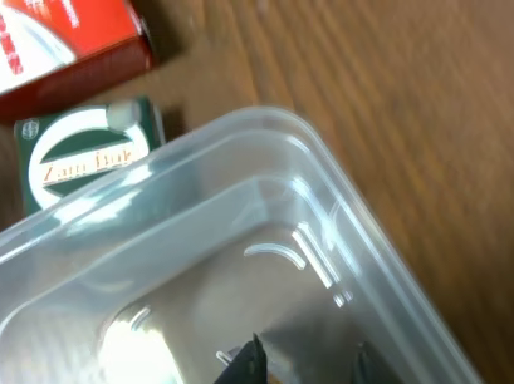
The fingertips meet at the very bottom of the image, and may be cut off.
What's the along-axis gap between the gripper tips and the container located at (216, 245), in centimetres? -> That'd be 11.1 cm.
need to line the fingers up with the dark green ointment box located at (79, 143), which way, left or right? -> My answer: left.
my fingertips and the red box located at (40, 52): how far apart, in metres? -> The red box located at (40, 52) is 0.199 m away.
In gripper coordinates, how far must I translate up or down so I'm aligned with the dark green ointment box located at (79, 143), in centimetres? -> The gripper's vertical error to the dark green ointment box located at (79, 143), expressed in its own frame, is 2.7 cm up.
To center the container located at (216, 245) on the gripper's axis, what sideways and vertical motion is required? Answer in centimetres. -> The sideways and vertical offset from the gripper's axis to the container located at (216, 245) is 4.7 cm left and 2.4 cm down.
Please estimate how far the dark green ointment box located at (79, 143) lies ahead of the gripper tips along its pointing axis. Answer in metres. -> Around 0.113 m to go.
